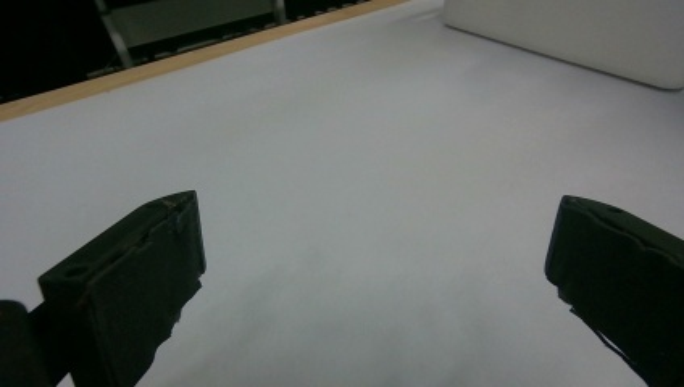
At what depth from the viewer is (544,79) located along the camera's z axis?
335 millimetres

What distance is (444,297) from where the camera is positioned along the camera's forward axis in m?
0.172

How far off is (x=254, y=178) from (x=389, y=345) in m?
0.142

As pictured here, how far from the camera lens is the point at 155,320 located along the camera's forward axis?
0.071 metres

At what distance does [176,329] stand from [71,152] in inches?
7.74

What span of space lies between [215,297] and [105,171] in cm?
14.9

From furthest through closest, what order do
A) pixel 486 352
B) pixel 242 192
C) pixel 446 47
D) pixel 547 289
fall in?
pixel 446 47
pixel 242 192
pixel 547 289
pixel 486 352

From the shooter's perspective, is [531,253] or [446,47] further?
[446,47]

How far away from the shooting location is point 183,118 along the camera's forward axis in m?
0.303

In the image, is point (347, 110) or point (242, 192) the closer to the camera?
point (242, 192)

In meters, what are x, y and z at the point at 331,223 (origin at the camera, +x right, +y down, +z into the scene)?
(-0.006, 0.017, 0.210)

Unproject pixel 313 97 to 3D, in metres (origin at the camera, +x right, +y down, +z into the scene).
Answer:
(-0.026, -0.089, 0.323)

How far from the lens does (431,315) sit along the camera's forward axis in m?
0.166

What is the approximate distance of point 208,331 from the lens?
0.535 feet

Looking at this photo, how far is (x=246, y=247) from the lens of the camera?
199 mm

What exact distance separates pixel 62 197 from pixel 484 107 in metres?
0.328

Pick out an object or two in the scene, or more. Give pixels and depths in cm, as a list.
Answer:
- box [565, 37]: 34.6 cm

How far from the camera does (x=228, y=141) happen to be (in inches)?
10.87
